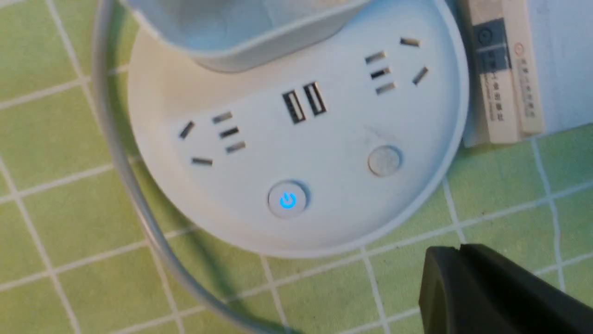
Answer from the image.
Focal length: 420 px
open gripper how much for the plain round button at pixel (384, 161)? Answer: 1.4 centimeters
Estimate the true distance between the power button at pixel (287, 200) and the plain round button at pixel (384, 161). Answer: 4.2 centimeters
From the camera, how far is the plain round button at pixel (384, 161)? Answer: 17.0 centimeters
